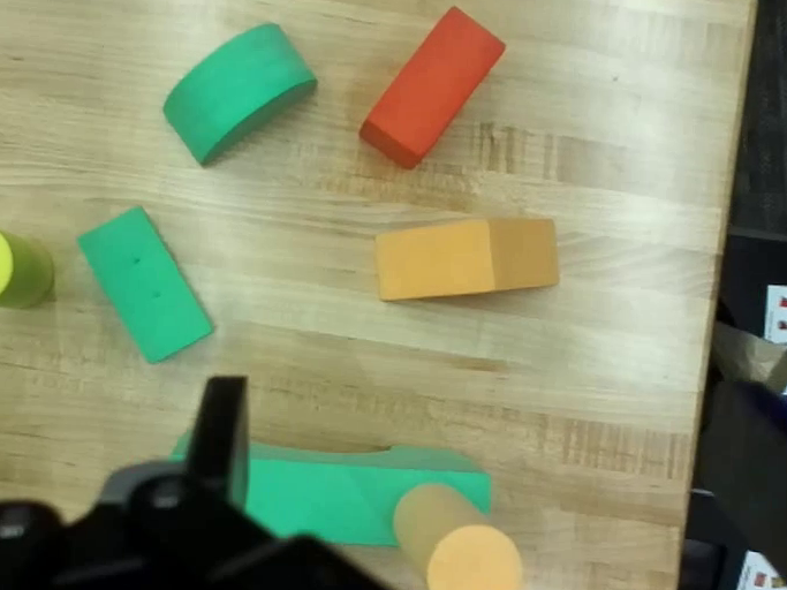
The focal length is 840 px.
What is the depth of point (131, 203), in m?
0.46
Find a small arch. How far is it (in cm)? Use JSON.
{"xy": [240, 89], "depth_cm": 42.3}
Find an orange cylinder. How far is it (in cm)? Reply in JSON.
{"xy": [474, 566], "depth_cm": 32.0}
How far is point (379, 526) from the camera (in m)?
0.39
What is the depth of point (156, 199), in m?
0.46
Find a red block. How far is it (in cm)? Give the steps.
Position in the image: (433, 88)
Opposite edges: (402, 67), (459, 110)
Size in the image = √((459 - 402)² + (110 - 67)²) = 71 px
True size ≈ 3.7 cm
Distance from the camera = focal length × true size / size in the image = 840 × 3.7 / 71 = 43.8 cm
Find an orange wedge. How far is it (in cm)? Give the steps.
Position in the image: (463, 259)
Opposite edges: (374, 266), (555, 249)
Size in the image = √((555 - 374)² + (266 - 249)²) = 182 px
True size ≈ 10.0 cm
Distance from the camera = focal length × true size / size in the image = 840 × 10.0 / 182 = 46.2 cm
